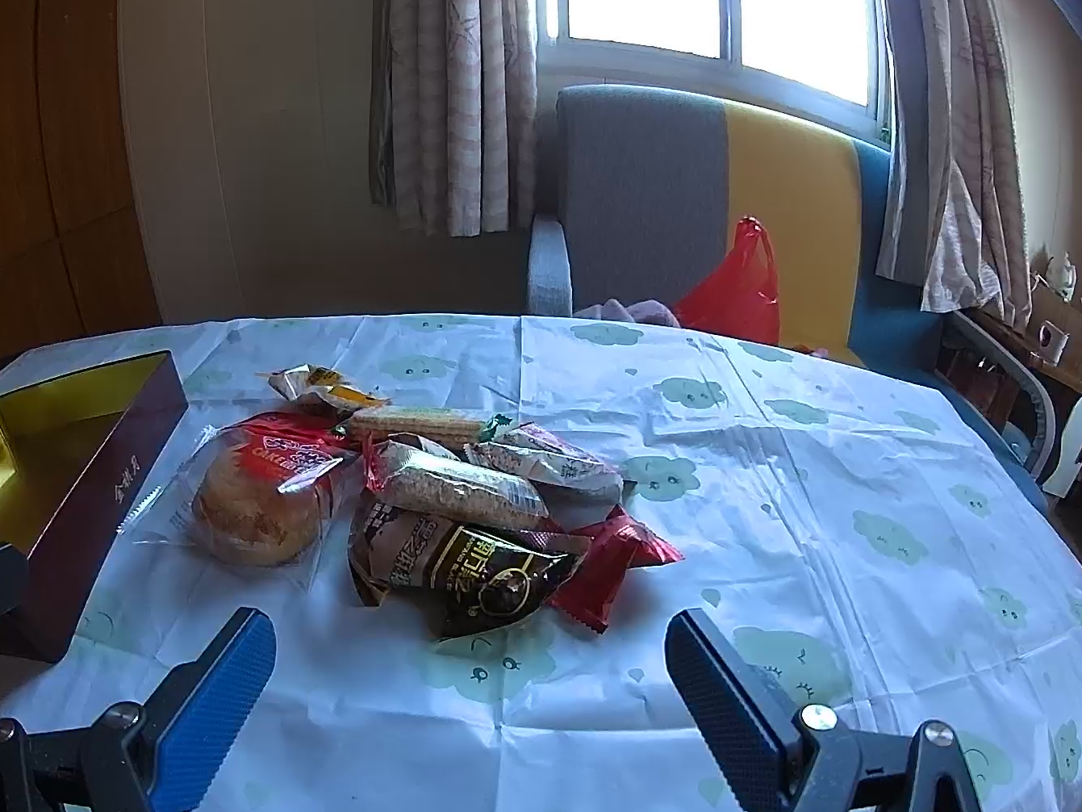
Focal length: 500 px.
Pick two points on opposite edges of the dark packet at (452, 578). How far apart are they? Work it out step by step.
Actual size ≈ 4.6 cm
Edges: (442, 614), (469, 525)
Size in pixels = √((469 − 442)² + (614 − 525)²) = 93 px
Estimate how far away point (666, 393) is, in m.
0.387
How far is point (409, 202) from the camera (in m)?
1.062
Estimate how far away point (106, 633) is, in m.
0.206
